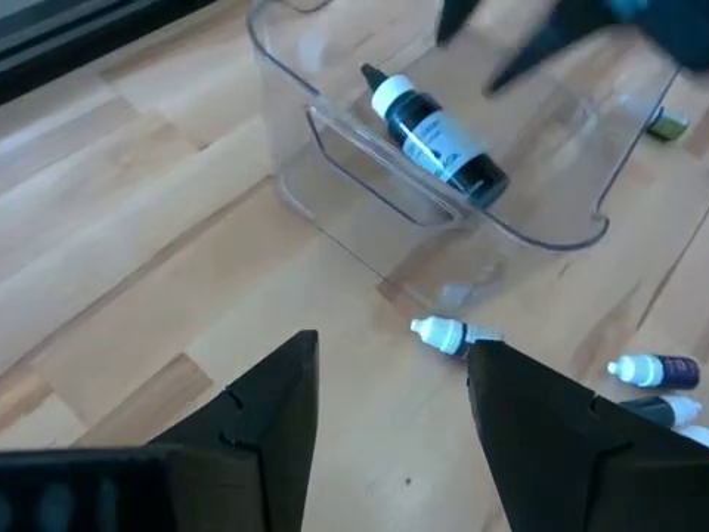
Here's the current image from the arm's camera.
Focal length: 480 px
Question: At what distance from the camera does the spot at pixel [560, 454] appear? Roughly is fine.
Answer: 7 cm

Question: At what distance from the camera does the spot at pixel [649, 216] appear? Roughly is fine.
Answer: 33 cm

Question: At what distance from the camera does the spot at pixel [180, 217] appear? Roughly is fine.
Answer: 27 cm

